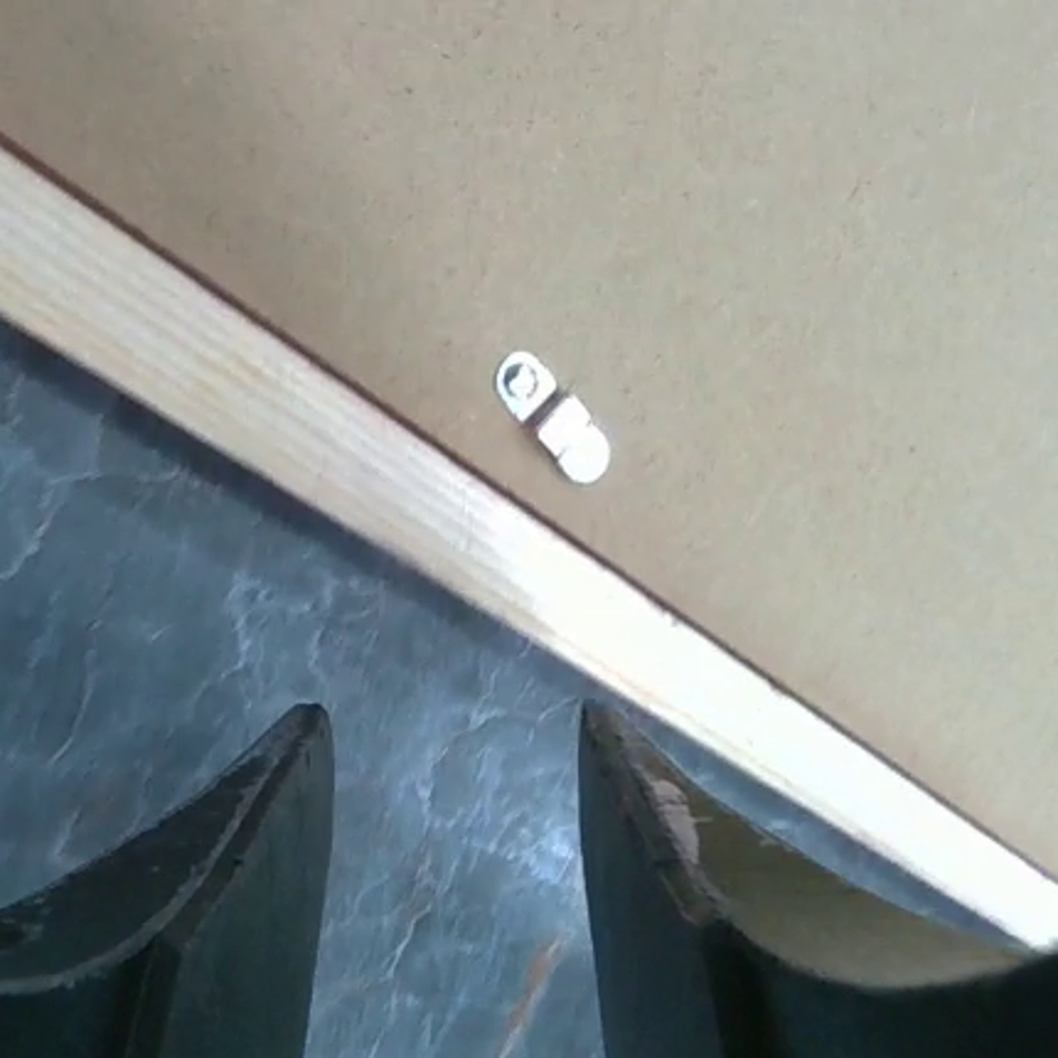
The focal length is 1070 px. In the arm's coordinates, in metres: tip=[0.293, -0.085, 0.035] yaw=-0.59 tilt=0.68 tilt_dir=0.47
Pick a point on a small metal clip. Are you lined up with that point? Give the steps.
Small metal clip: pixel (544, 407)
Going straight down, the gripper lands at: (388, 661)
Error right in the picture ≈ 0.027 m
Error up in the picture ≈ 0.040 m
Picture right, in the arm's axes = (cos(yaw), sin(yaw)) = (cos(-0.59), sin(-0.59)) = (0.831, -0.556)
Picture up, in the arm's axes = (-sin(yaw), cos(yaw)) = (0.556, 0.831)
Move = error right × picture right + error up × picture up = 0.027 × (0.831, -0.556) + 0.040 × (0.556, 0.831) = (0.045, 0.018) m
New position = tip + move = (0.293, -0.085) + (0.045, 0.018) = (0.338, -0.067) m
Distance to move = √(0.045² + 0.018²) = 0.048 m
Lined up (within 0.02 m)? 0.048 ≥ 0.02, so no
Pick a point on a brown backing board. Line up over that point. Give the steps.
Brown backing board: pixel (980, 276)
Going straight down, the gripper lands at: (388, 661)
Error right in the picture ≈ 0.118 m
Error up in the picture ≈ 0.059 m
Picture right, in the arm's axes = (cos(yaw), sin(yaw)) = (cos(-0.59), sin(-0.59)) = (0.831, -0.556)
Picture up, in the arm's axes = (-sin(yaw), cos(yaw)) = (0.556, 0.831)
Move = error right × picture right + error up × picture up = 0.118 × (0.831, -0.556) + 0.059 × (0.556, 0.831) = (0.131, -0.017) m
New position = tip + move = (0.293, -0.085) + (0.131, -0.017) = (0.424, -0.102) m
Distance to move = √(0.131² + (-0.017)²) = 0.132 m
Lined up already (within 0.02 m)? 0.132 ≥ 0.02, so no
